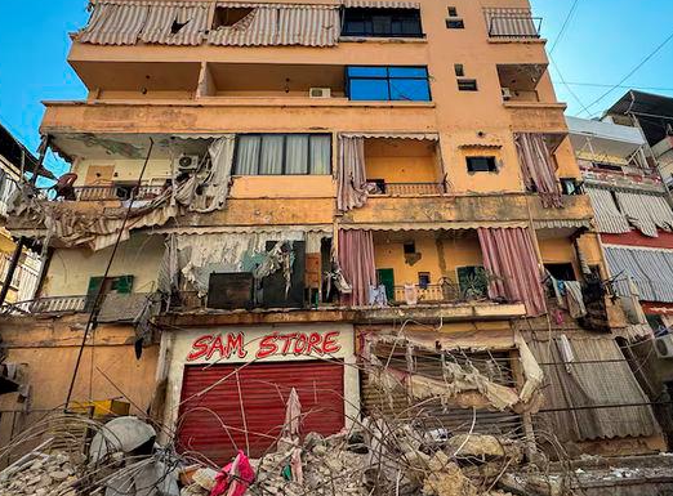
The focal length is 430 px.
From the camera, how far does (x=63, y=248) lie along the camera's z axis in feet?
52.1

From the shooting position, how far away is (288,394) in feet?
41.0

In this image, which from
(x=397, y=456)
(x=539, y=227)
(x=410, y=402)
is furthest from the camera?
(x=539, y=227)

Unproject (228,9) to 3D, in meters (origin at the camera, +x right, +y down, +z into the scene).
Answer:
(-4.70, -10.64, 18.94)

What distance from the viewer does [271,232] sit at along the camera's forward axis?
48.5 ft

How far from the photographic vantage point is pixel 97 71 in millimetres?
17761

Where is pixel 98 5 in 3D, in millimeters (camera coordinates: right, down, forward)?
(-9911, -10266, 18424)

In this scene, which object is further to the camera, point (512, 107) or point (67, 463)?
point (512, 107)

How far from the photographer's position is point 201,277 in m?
13.9

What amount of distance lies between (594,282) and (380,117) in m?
9.71

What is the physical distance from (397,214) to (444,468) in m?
10.4

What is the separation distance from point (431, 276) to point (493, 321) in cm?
288

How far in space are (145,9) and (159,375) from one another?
49.7 ft

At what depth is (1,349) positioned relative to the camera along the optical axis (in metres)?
13.8

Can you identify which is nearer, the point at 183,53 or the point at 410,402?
the point at 410,402

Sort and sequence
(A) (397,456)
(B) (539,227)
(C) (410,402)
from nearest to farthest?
(A) (397,456) < (C) (410,402) < (B) (539,227)

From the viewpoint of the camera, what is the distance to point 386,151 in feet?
57.2

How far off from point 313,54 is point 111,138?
8.44 meters

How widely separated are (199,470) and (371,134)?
12.6 m

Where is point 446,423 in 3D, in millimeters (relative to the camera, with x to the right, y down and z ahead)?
(3057, 4717, 11964)

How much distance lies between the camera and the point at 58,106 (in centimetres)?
1652

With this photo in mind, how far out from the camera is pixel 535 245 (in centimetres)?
1457
